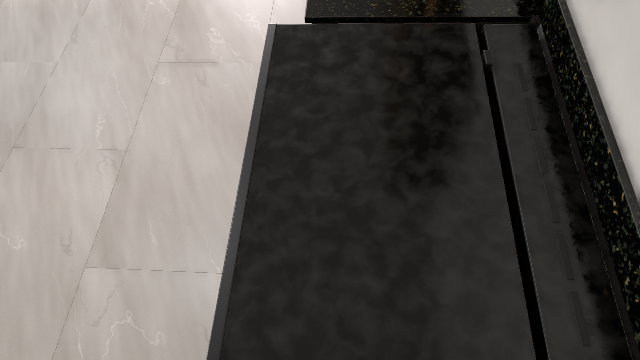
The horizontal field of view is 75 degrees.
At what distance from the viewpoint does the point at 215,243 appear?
178.8cm

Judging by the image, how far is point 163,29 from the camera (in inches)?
98.85

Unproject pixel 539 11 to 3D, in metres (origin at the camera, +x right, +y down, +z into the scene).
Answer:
(0.558, -0.428, 1.064)

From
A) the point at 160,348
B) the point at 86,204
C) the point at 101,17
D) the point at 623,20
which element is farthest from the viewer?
the point at 101,17

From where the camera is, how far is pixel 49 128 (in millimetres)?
2167

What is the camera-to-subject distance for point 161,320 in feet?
5.368

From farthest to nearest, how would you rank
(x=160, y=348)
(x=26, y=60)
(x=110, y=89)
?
1. (x=26, y=60)
2. (x=110, y=89)
3. (x=160, y=348)

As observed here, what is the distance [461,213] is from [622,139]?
1.009 ft

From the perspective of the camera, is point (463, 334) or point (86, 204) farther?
point (86, 204)

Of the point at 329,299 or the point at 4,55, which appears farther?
the point at 4,55

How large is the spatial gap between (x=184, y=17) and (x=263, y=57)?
5.872ft

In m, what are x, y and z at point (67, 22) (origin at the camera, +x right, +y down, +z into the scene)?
(-1.566, -0.977, 2.595)

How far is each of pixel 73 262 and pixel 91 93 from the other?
97.9 cm

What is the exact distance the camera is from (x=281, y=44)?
1076 mm

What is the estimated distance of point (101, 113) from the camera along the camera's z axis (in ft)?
7.215

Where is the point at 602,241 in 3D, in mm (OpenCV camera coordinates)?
(542, 118, 802)

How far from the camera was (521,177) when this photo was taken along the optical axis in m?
0.847

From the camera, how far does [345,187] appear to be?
2.798ft

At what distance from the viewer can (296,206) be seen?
837 millimetres

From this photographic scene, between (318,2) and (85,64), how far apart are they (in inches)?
72.33

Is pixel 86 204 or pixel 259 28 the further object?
pixel 259 28

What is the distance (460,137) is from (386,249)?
1.009ft

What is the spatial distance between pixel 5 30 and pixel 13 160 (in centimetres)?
106.5
